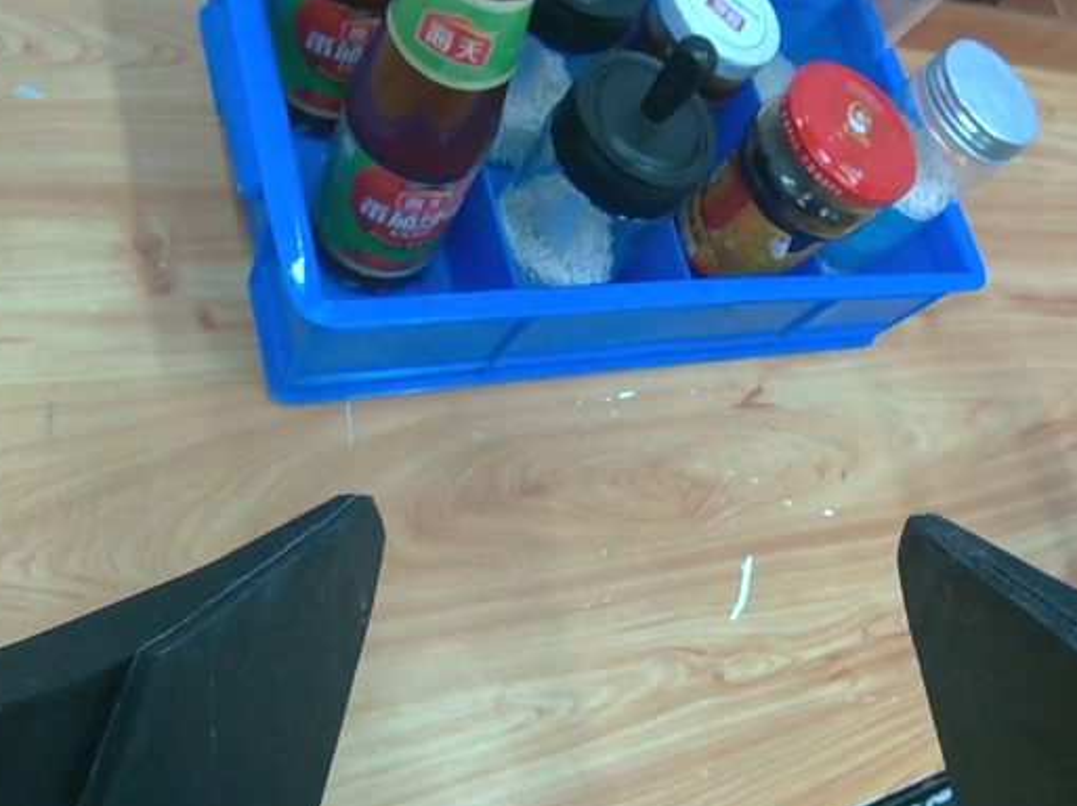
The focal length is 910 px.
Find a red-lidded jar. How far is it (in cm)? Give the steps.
Pixel: (817, 171)
Edge pixels: (743, 137), (843, 236)
Apparent size = √((843 − 743)² + (236 − 137)²) = 141 px
Actual size ≈ 5.8 cm
Depth = focal length × actual size / apparent size = 910 × 5.8 / 141 = 37.4 cm
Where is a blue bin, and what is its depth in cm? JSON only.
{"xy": [458, 332], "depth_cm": 32.9}
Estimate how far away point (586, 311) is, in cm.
33.8
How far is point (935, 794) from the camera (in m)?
0.443
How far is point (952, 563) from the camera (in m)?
0.123
